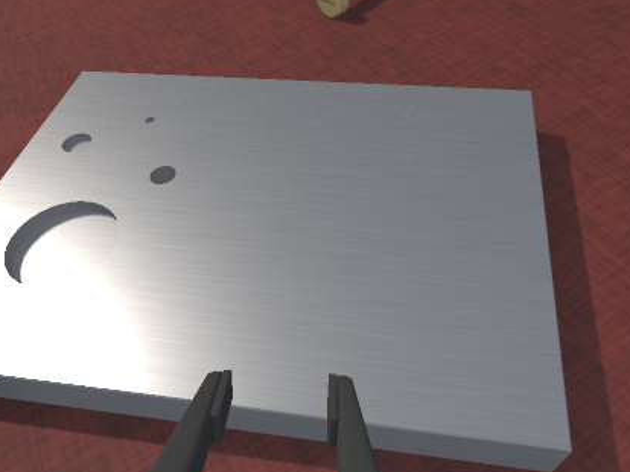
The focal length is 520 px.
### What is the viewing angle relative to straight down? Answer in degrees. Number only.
41

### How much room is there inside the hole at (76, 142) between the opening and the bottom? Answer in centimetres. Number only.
0.3

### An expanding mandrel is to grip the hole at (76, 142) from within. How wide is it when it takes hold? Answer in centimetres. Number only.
1.3

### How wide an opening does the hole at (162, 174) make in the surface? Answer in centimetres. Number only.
1.1

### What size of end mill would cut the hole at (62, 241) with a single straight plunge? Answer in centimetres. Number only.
4.1

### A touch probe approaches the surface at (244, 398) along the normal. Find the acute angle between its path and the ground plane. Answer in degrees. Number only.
89

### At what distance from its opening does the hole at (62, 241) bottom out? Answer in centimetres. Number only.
0.5

